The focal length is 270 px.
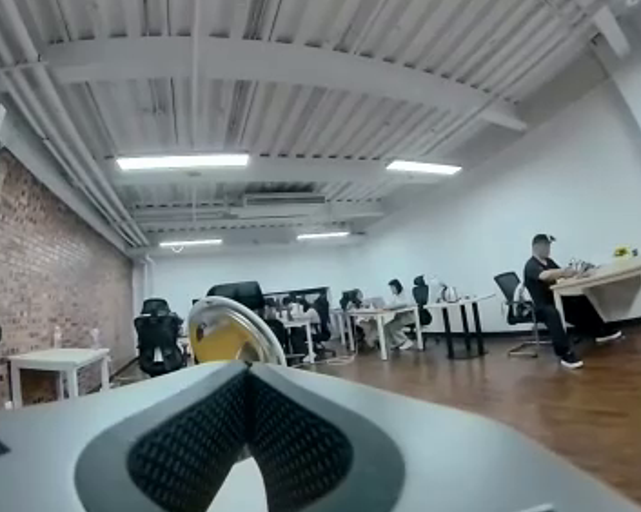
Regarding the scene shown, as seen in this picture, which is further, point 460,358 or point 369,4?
point 460,358

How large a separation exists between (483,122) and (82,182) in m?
4.919

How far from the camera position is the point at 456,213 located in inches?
160.53

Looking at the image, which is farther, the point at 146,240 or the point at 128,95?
the point at 146,240

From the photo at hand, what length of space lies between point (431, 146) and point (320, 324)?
3140mm

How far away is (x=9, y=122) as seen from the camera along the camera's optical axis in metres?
1.043

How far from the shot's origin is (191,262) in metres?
4.203

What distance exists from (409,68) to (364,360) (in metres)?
3.575

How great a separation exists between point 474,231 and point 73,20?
16.043ft

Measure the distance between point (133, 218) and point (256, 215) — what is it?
6.369 ft

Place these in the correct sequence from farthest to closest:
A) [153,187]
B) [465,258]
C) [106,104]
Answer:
1. [465,258]
2. [153,187]
3. [106,104]

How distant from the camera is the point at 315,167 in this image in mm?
3399

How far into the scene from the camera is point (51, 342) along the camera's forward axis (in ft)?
5.755

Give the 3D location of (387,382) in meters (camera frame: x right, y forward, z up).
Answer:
(0.733, 2.848, -1.320)

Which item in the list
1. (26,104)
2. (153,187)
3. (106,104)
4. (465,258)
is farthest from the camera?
(465,258)

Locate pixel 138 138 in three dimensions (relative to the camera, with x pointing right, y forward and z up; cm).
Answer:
(-181.4, 222.8, 119.0)

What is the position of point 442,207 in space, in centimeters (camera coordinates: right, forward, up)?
(193.5, 427.7, 72.0)

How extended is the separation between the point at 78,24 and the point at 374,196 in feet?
16.015

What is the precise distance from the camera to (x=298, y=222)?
470.6 cm

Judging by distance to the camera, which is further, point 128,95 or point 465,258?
point 465,258

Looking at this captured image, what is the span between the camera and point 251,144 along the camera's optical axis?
9.373ft

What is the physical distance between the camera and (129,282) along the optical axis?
174.51 inches

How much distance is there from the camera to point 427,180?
4.153 metres
